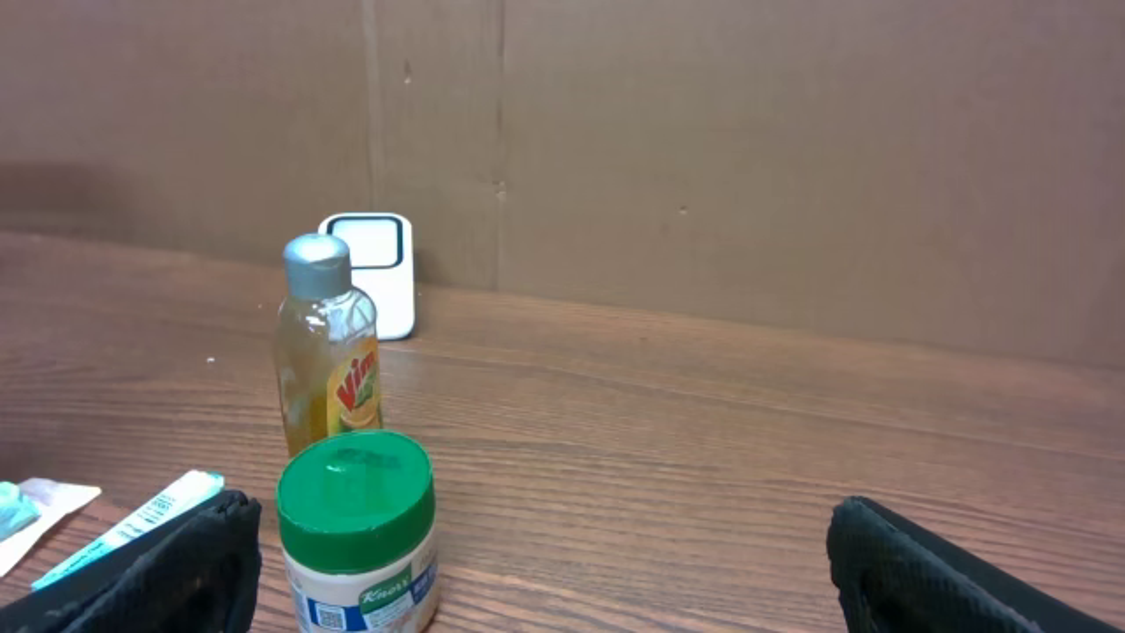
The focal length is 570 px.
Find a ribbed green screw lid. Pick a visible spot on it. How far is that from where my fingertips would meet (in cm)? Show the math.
Where the fingertips would meet: pixel (556, 523), depth ≈ 9.5 cm
Ribbed green screw lid: pixel (357, 507), depth ≈ 23.3 cm
Forward = object depth - fingertip depth = 23.3 - 9.5 = 13.8 cm
Right of the fingertips ≈ -8.2 cm
Down from the fingertips ≈ 4.4 cm
Distance = sqrt(forward^2 + right^2 + down^2) = sqrt(13.8^2 + (-8.2)^2 + 4.4^2) = 16.6 cm
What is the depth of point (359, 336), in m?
0.292
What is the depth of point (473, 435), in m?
0.413
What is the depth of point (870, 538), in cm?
8.3
